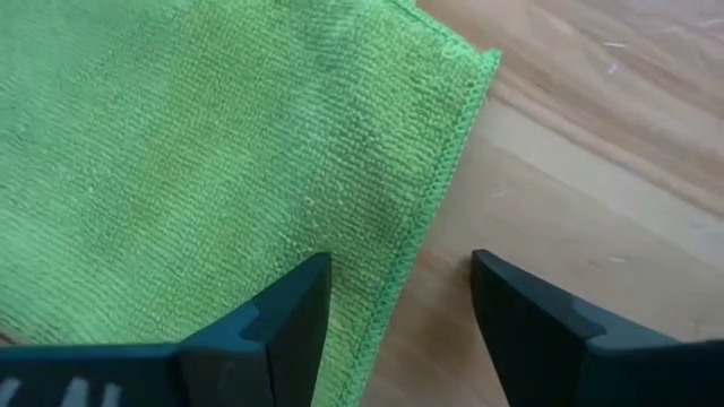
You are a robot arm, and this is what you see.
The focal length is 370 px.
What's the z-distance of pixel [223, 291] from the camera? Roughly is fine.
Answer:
approximately 11 centimeters
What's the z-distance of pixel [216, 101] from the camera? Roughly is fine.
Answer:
approximately 12 centimeters
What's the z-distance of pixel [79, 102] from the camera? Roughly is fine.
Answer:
approximately 12 centimeters
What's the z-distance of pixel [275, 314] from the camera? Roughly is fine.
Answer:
approximately 7 centimeters
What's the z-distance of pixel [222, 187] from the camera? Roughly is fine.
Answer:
approximately 12 centimeters
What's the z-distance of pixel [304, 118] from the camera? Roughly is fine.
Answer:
approximately 12 centimeters
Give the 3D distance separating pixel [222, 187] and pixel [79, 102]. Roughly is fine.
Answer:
approximately 6 centimeters
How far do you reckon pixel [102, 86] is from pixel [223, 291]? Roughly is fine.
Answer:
approximately 8 centimeters
